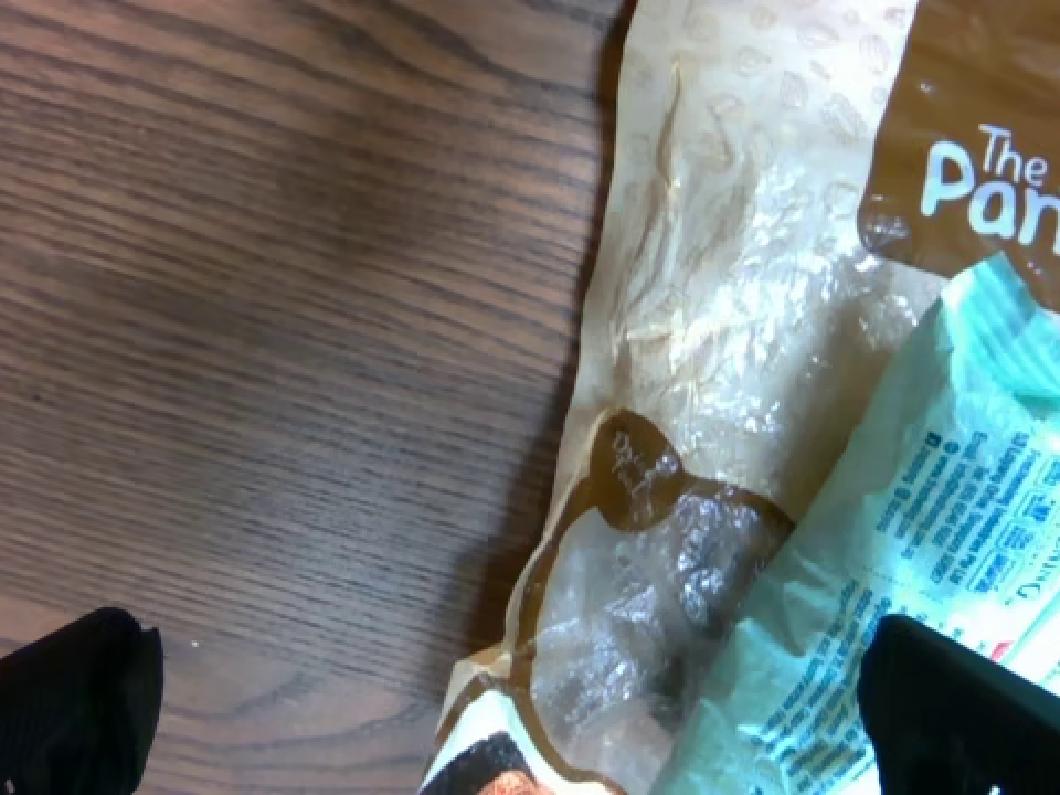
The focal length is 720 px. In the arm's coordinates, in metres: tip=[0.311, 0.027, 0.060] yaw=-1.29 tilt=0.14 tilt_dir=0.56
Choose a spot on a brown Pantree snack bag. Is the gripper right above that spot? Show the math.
Brown Pantree snack bag: at (868, 142)
Going straight down, the gripper lands at: (498, 453)
Error right in the image ~ 0.060 m
Error up in the image ~ 0.066 m
Image right, in the arm's axes = (cos(yaw), sin(yaw)) = (cos(-1.29), sin(-1.29)) = (0.277, -0.961)
Image up, in the arm's axes = (-sin(yaw), cos(yaw)) = (0.961, 0.277)
Move = error right * image right + error up * image up = 0.060 * (0.277, -0.961) + 0.066 * (0.961, 0.277) = (0.080, -0.039) m
New position = tip + move = (0.311, 0.027) + (0.080, -0.039) = (0.391, -0.012) m
Distance to move = sqrt(0.080**2 + (-0.039)**2) = 0.089 m
Lined up (within 0.02 m)? 0.089 >= 0.02, so no
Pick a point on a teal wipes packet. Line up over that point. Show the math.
Teal wipes packet: at (997, 526)
Going straight down, the gripper lands at: (498, 453)
Error right in the image ~ 0.068 m
Error up in the image ~ 0.018 m, ignoring height (the point only appears below the landing spot because of the viewpoint)
Image right, in the arm's axes = (cos(yaw), sin(yaw)) = (cos(-1.29), sin(-1.29)) = (0.277, -0.961)
Image up, in the arm's axes = (-sin(yaw), cos(yaw)) = (0.961, 0.277)
Move = error right * image right + error up * image up = 0.068 * (0.277, -0.961) + 0.018 * (0.961, 0.277) = (0.036, -0.060) m
New position = tip + move = (0.311, 0.027) + (0.036, -0.060) = (0.347, -0.033) m
Distance to move = sqrt(0.036**2 + (-0.060)**2) = 0.070 m
Already lined up (within 0.02 m)? 0.070 >= 0.02, so no
